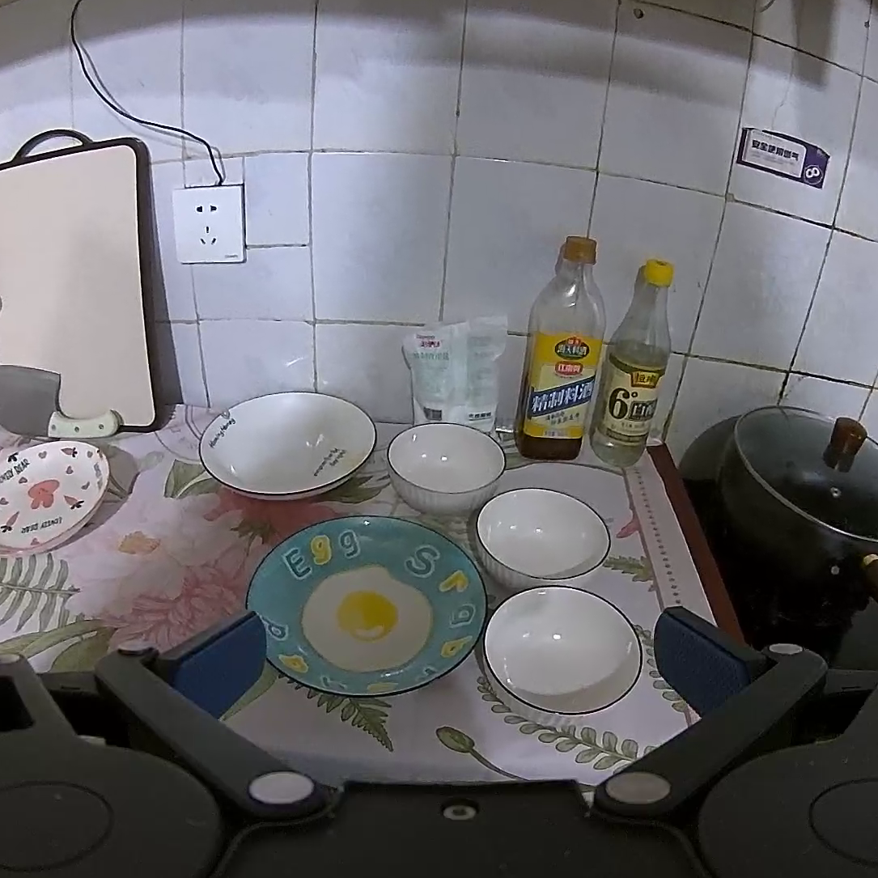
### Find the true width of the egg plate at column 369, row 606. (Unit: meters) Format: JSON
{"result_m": 0.201}

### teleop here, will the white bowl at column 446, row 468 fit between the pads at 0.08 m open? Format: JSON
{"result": false}

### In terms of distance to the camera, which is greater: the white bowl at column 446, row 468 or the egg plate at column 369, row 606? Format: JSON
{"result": "white bowl"}

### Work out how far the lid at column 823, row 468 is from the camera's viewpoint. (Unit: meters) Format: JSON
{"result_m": 0.559}

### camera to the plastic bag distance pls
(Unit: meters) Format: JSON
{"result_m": 0.682}

